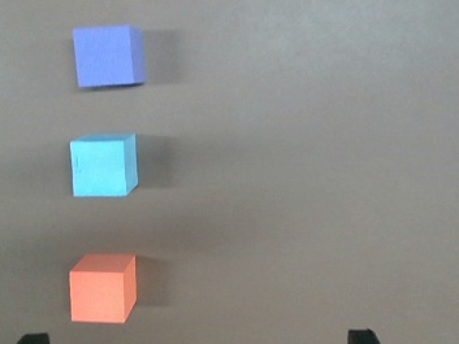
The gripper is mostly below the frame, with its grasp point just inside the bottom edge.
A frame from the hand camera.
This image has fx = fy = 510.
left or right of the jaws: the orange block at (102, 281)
Left
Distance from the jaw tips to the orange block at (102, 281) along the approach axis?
39.4cm
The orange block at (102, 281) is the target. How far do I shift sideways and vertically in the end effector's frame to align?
Left 13.4cm; down 12.8cm
